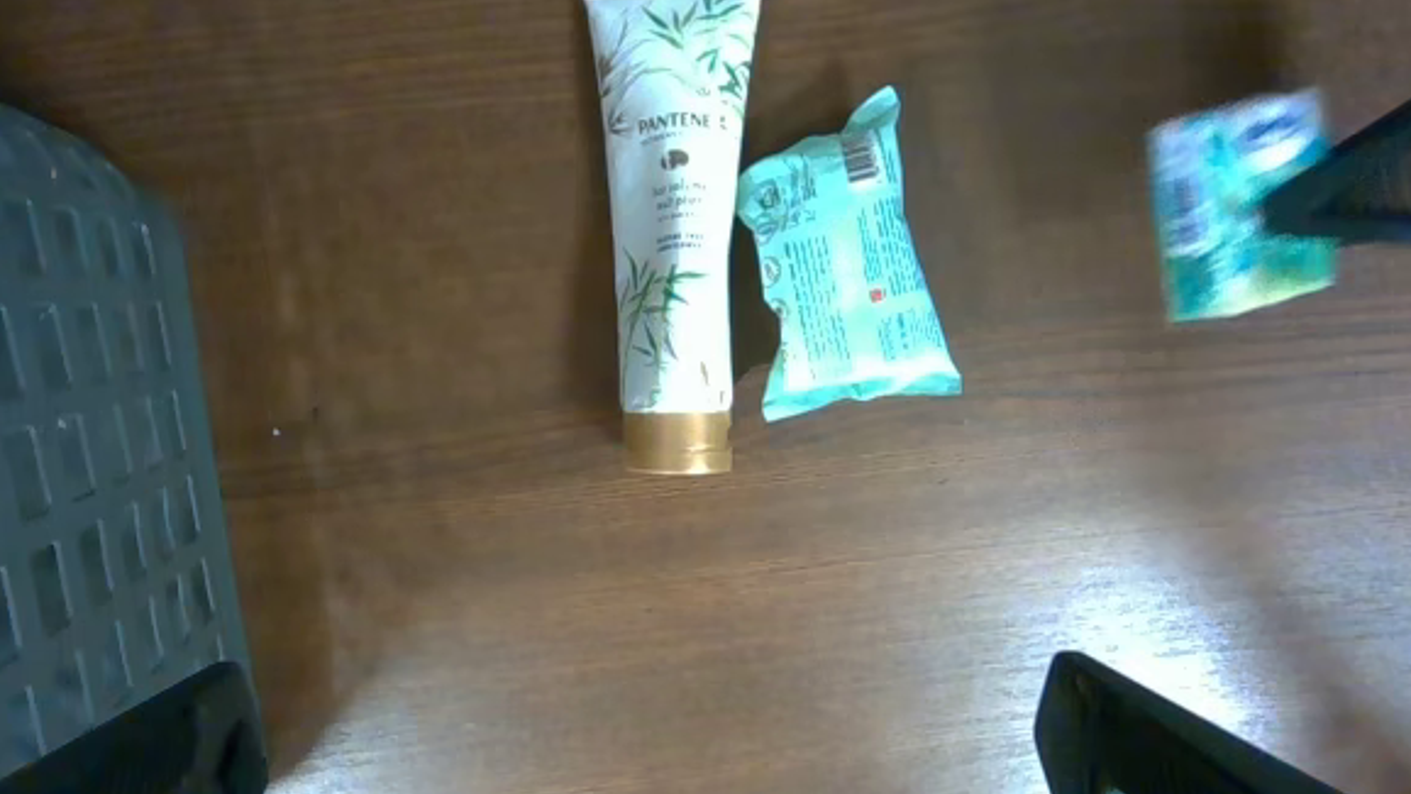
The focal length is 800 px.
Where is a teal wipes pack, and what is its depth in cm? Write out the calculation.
Position in the image: (865, 350)
Endpoints: (824, 137), (862, 398)
Size in pixels = √((862 - 824)² + (398 - 137)²) = 264 px
True size ≈ 11.2 cm
Distance from the camera = focal length · true size / size in pixels = 800 · 11.2 / 264 = 33.9 cm
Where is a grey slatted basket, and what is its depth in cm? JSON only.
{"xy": [52, 570], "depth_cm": 24.3}
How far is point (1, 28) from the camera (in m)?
0.35
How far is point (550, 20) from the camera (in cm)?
35.2
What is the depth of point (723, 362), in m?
0.33
